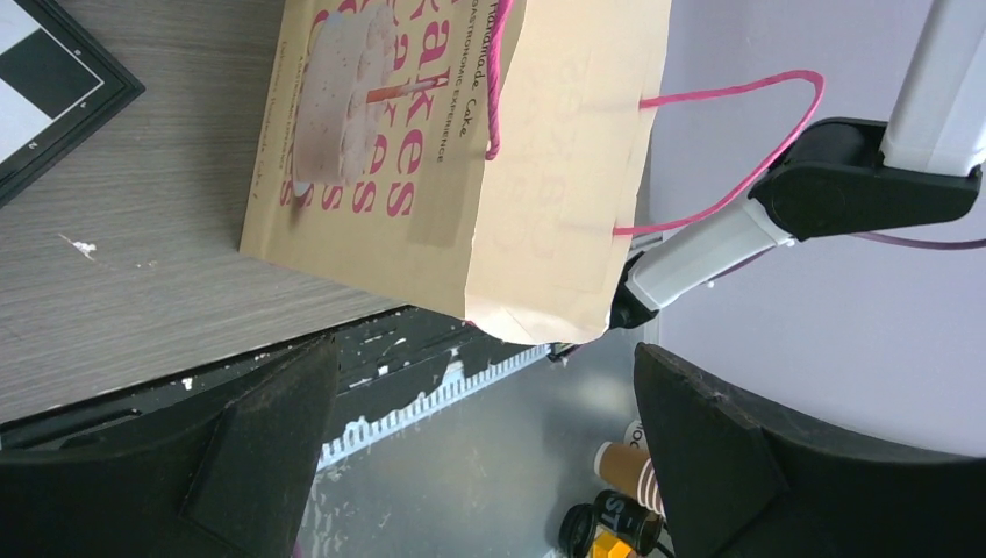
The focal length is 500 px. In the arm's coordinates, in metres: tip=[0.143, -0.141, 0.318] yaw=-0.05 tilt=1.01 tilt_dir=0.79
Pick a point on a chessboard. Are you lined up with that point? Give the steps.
Chessboard: pixel (66, 86)
Going straight down, the gripper lands at: (170, 250)
Error right in the picture ≈ -0.047 m
Error up in the picture ≈ 0.102 m
Picture right, in the arm's axes = (cos(yaw), sin(yaw)) = (cos(-0.05), sin(-0.05)) = (0.999, -0.050)
Picture up, in the arm's axes = (-sin(yaw), cos(yaw)) = (0.050, 0.999)
Move = error right × picture right + error up × picture up = -0.047 × (0.999, -0.050) + 0.102 × (0.050, 0.999) = (-0.042, 0.104) m
New position = tip + move = (0.143, -0.141) + (-0.042, 0.104) = (0.101, -0.037) m
Length of the move = √((-0.042)² + 0.104²) = 0.112 m
Lined up (within 0.02 m)? 0.112 ≥ 0.02, so no
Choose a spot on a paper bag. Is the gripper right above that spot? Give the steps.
Paper bag: pixel (466, 235)
Going straight down, the gripper lands at: (170, 250)
Error right in the picture ≈ 0.038 m
Error up in the picture ≈ 0.026 m
Picture right, in the arm's axes = (cos(yaw), sin(yaw)) = (cos(-0.05), sin(-0.05)) = (0.999, -0.050)
Picture up, in the arm's axes = (-sin(yaw), cos(yaw)) = (0.050, 0.999)
Move = error right × picture right + error up × picture up = 0.038 × (0.999, -0.050) + 0.026 × (0.050, 0.999) = (0.039, 0.024) m
New position = tip + move = (0.143, -0.141) + (0.039, 0.024) = (0.182, -0.117) m
Length of the move = √(0.039² + 0.024²) = 0.046 m
Lined up (within 0.02 m)? 0.046 ≥ 0.02, so no
